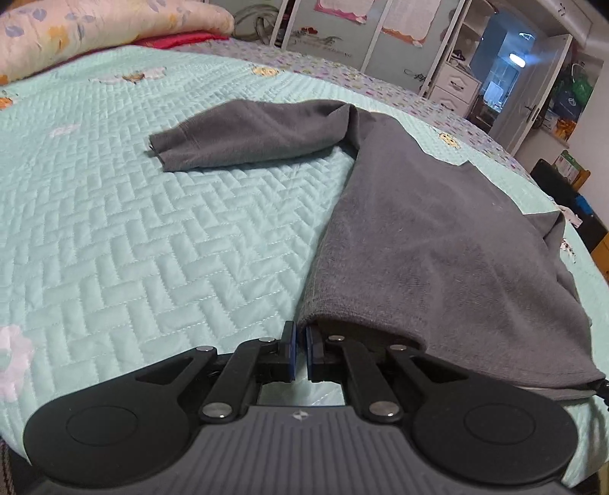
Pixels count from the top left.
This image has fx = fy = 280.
Q1. Point (411, 254) vs the open doorway at (506, 76): is the first one farther from the camera?
A1. no

Q2. Let me know the depth of the mint quilted bedspread at (152, 248).
A2. 192 millimetres

Q3. How far is the mint quilted bedspread at (152, 248) to point (530, 187)?
A3. 1141 millimetres

Q4. Which has the larger depth value, point (520, 225) or point (160, 277)?
A4. point (520, 225)

